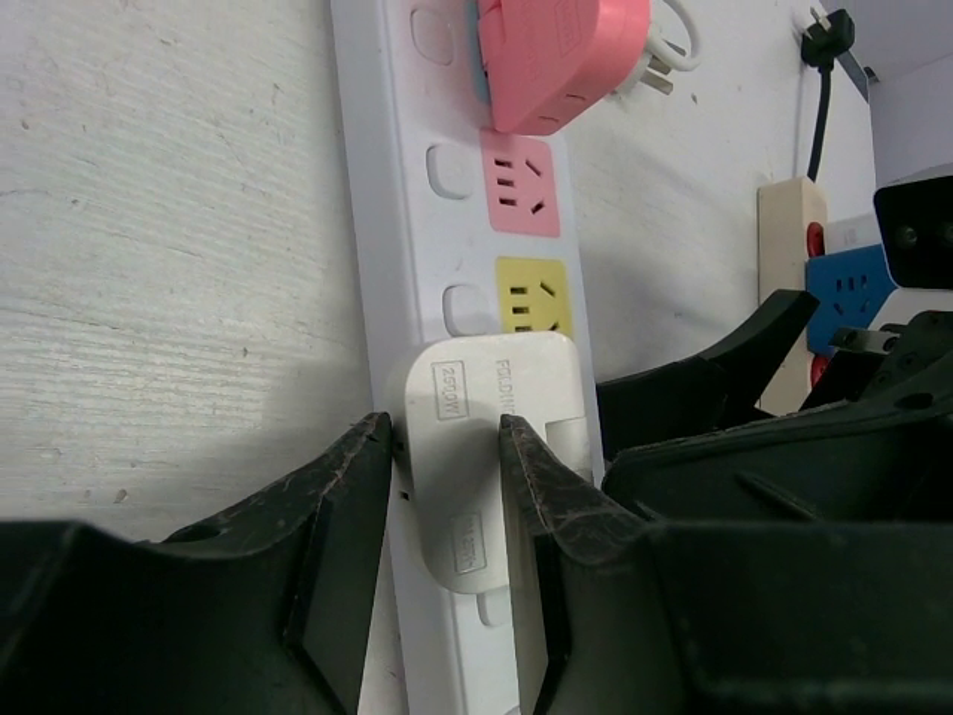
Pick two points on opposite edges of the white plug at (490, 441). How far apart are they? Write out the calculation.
Real span ≈ 6.4 cm
Edges: (482, 338), (503, 585)
Span in pixels = √((503 - 482)² + (585 - 338)²) = 248 px
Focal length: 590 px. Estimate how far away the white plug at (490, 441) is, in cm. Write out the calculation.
Depth = focal length × real span / span in pixels = 590 × 6.4 / 248 = 15.2 cm
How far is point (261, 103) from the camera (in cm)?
16.9
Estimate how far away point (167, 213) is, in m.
0.149
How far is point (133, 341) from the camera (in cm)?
14.2
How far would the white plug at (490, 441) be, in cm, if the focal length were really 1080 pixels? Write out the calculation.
Depth = focal length × real span / span in pixels = 1080 × 6.4 / 248 = 27.9 cm
